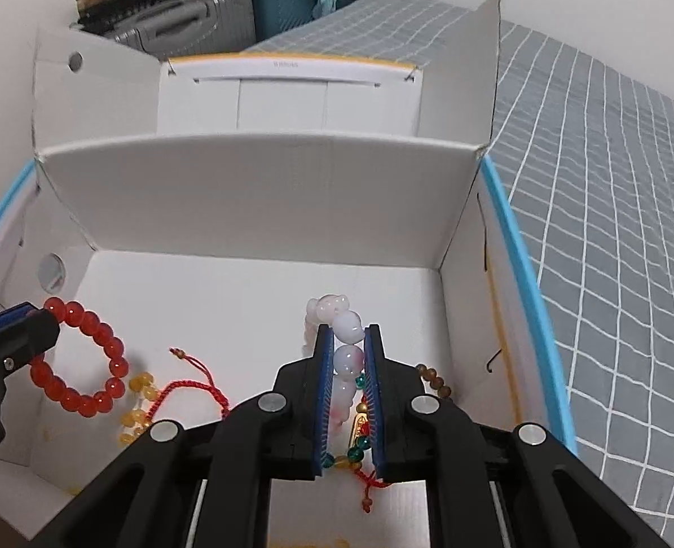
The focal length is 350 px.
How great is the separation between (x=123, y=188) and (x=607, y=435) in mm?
409

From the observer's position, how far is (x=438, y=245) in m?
0.254

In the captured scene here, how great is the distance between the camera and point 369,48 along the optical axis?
640 millimetres

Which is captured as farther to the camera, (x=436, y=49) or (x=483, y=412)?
(x=436, y=49)

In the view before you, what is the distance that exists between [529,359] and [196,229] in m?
0.237

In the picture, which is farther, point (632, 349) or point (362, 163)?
point (632, 349)

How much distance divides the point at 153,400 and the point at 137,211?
0.466ft

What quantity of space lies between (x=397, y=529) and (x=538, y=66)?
2.920 ft

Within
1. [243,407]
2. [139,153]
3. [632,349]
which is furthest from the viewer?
[632,349]

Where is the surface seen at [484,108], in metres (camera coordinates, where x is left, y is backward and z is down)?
(-0.092, -0.186, -0.103)

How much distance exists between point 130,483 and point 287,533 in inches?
6.16

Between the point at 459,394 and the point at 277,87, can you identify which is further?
the point at 277,87

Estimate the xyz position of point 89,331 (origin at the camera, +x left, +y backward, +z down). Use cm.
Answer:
(13.4, -15.3, 3.3)

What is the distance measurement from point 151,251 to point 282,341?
148 mm

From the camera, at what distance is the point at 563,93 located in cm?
56.4

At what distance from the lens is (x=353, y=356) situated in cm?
12.0

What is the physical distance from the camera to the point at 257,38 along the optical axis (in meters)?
0.713

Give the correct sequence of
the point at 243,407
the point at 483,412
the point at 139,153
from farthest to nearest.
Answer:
the point at 139,153
the point at 483,412
the point at 243,407

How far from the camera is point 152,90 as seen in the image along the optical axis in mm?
352

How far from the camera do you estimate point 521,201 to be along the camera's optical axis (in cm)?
34.5

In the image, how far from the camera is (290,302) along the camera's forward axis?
0.259 metres

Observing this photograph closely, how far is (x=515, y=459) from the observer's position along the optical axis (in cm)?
6.2

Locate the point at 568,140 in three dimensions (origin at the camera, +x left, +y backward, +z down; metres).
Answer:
(-0.383, -0.450, -0.215)
